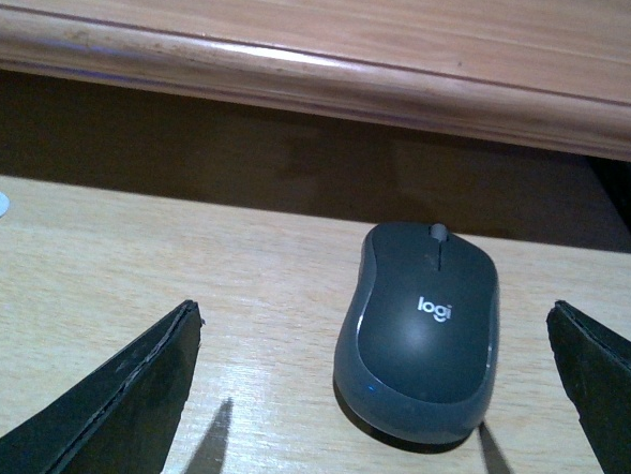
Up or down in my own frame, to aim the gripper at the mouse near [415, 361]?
down
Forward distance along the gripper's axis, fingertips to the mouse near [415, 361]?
2 cm
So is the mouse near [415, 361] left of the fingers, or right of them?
right
